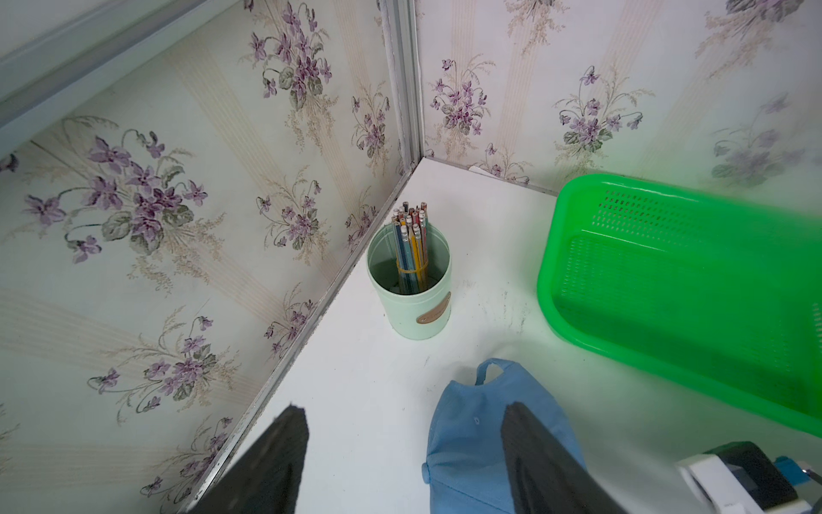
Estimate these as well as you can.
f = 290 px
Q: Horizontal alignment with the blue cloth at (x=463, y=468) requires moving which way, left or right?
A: right
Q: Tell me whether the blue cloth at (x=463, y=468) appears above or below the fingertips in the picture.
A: below
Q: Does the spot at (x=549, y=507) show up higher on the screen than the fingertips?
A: no
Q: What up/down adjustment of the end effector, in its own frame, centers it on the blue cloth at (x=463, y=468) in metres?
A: down by 0.255
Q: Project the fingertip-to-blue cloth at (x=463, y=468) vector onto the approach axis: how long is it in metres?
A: 0.122
